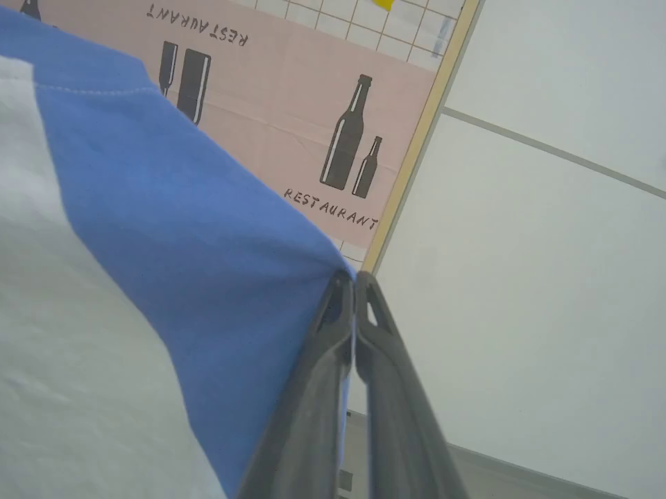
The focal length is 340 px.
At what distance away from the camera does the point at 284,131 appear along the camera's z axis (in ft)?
1.896

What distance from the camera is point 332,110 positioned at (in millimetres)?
563

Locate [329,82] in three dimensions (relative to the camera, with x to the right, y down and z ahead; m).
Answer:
(-0.004, -0.267, 0.547)

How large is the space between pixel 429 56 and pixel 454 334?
2.021ft

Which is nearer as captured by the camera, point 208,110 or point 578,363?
point 208,110

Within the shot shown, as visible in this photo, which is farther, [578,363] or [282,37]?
[578,363]

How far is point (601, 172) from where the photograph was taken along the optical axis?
2.220ft

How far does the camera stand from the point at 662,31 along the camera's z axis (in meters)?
0.586

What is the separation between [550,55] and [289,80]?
50.0cm

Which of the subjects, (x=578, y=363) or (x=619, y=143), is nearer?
(x=619, y=143)

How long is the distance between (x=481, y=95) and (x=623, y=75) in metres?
0.268

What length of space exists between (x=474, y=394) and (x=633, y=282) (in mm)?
454

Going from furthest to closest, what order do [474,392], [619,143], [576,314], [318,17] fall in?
[474,392], [576,314], [619,143], [318,17]

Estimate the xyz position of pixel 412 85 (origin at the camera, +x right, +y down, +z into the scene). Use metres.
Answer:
(0.128, -0.262, 0.542)

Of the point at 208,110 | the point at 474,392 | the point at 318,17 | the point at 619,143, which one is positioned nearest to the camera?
the point at 318,17

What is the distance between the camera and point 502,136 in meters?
0.681

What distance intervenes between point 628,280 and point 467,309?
35.7 cm

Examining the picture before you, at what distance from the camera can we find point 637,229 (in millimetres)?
700

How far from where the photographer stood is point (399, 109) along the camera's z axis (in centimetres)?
55.6

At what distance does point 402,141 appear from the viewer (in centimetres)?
57.5

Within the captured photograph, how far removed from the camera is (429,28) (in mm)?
515

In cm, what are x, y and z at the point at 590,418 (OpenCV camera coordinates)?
(67.5, 44.4, 86.2)

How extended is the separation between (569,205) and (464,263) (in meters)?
0.247
